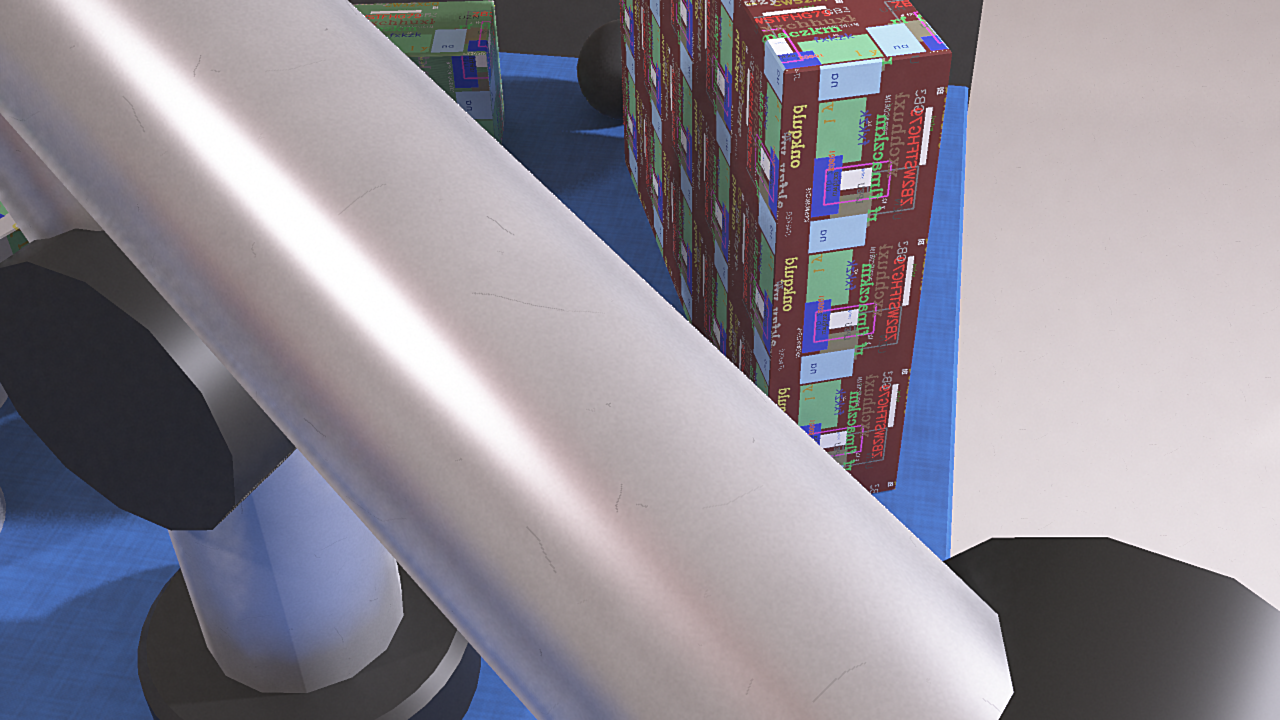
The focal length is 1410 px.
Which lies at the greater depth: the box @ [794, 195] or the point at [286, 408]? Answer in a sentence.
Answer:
Comparing how far the box @ [794, 195] and the point at [286, 408] are from the camera, the farther is the box @ [794, 195].
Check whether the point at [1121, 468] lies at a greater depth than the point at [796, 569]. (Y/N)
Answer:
Y.
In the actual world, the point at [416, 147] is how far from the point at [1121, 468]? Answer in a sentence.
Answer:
The straight-line distance between the point at [416, 147] and the point at [1121, 468] is 1.641 m.
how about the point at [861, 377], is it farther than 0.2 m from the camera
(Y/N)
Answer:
Y.
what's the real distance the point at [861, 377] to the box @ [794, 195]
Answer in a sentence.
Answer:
The actual distance between the point at [861, 377] and the box @ [794, 195] is close to 0.092 m.
